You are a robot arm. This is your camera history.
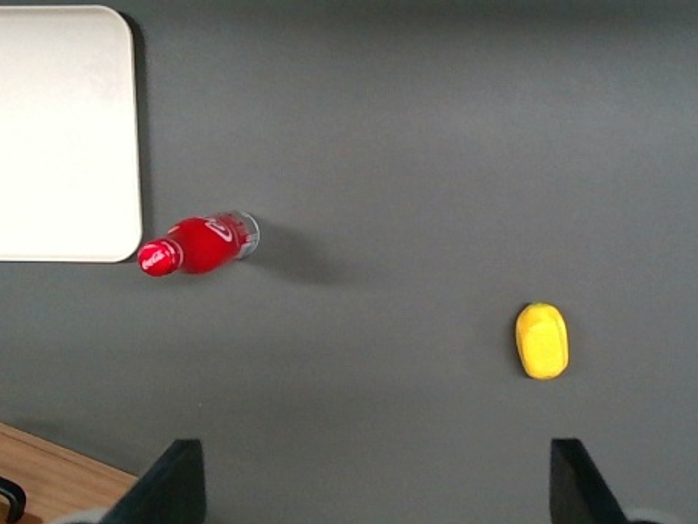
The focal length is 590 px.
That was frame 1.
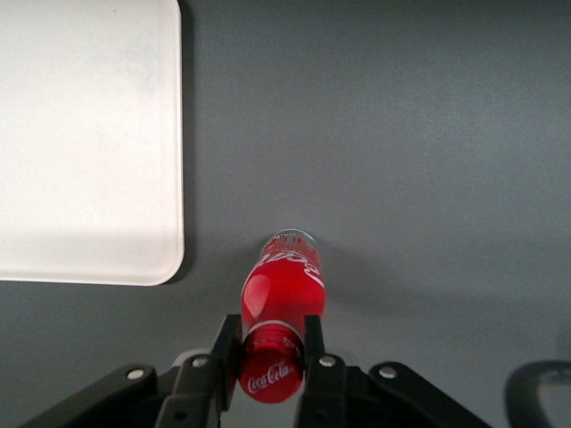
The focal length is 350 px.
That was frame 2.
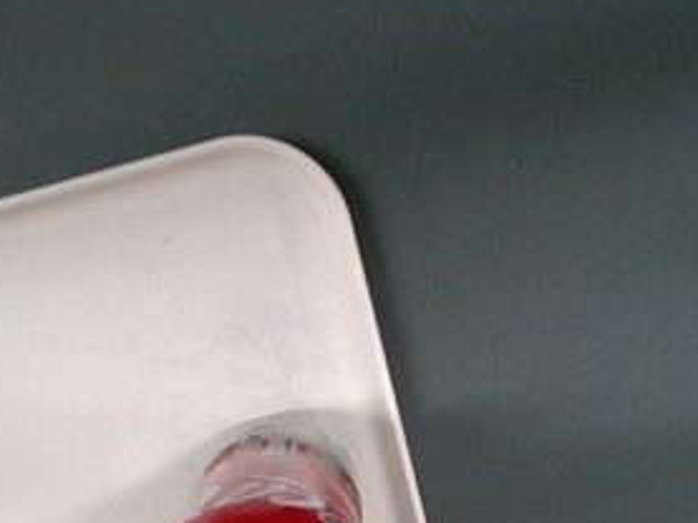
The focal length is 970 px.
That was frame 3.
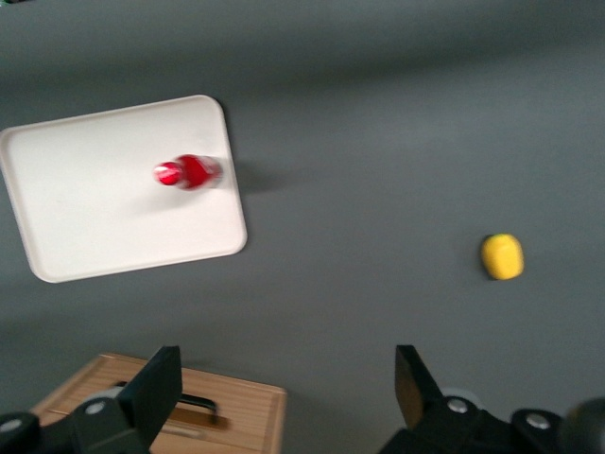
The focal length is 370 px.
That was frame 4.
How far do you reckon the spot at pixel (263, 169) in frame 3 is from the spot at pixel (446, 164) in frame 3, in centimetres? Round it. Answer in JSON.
{"estimate_cm": 6}
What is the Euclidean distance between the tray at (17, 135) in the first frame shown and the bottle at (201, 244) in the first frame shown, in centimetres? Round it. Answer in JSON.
{"estimate_cm": 30}
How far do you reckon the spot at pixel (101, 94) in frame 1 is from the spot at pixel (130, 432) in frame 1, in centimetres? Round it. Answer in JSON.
{"estimate_cm": 38}
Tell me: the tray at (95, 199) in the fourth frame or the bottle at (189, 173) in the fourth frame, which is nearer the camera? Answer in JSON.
{"estimate": "bottle"}
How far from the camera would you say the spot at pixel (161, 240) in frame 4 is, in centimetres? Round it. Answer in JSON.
{"estimate_cm": 63}
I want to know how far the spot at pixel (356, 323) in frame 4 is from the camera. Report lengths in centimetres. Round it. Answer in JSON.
{"estimate_cm": 66}
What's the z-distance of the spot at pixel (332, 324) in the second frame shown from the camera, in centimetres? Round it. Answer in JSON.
{"estimate_cm": 33}
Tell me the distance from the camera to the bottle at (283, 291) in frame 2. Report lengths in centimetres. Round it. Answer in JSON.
{"estimate_cm": 19}
